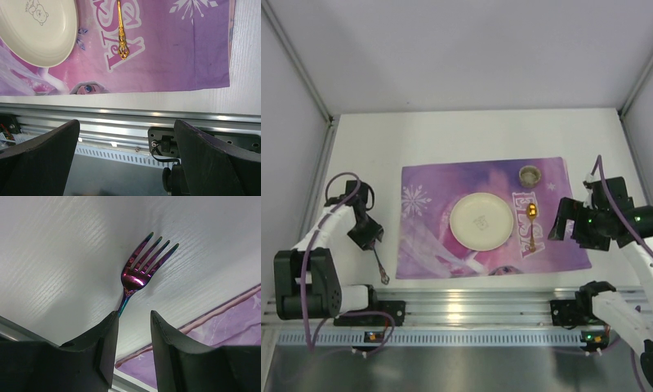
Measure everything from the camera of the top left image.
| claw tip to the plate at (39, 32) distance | 280 mm. |
